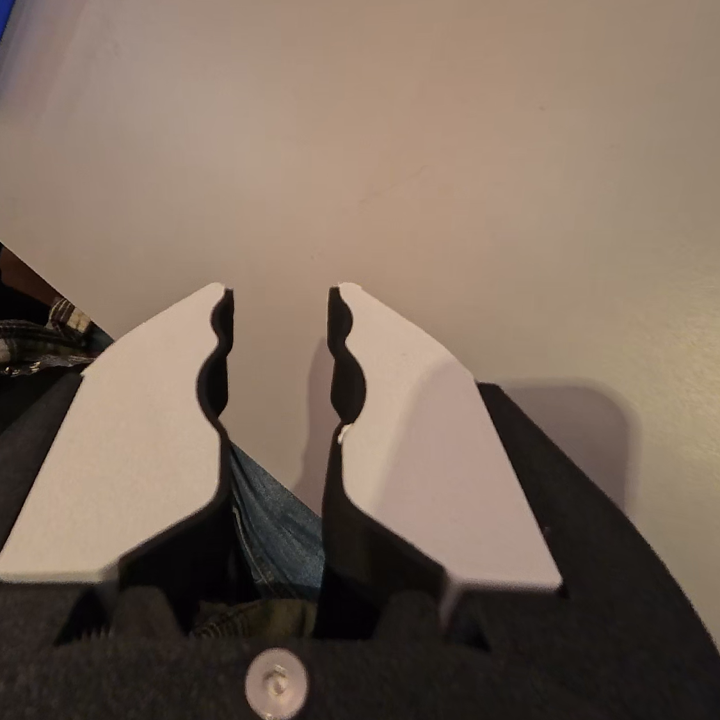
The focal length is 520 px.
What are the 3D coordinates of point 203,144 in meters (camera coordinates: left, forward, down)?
(0.089, 0.272, -0.122)

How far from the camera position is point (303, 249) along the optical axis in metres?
0.235

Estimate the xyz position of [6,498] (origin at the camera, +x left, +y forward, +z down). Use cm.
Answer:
(4.9, 6.5, 1.9)

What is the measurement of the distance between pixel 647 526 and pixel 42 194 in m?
0.402

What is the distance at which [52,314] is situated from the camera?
45.2 centimetres

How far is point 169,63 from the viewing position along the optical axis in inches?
11.45

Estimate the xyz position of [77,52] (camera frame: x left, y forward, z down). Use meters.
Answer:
(0.210, 0.341, -0.229)

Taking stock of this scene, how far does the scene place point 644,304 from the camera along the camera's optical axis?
6.92 inches

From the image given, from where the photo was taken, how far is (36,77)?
1.201ft

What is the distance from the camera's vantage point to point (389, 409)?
0.296 ft

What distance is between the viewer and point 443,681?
0.175 ft

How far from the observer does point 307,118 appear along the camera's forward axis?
24.0cm

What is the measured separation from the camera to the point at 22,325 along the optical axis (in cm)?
40.3
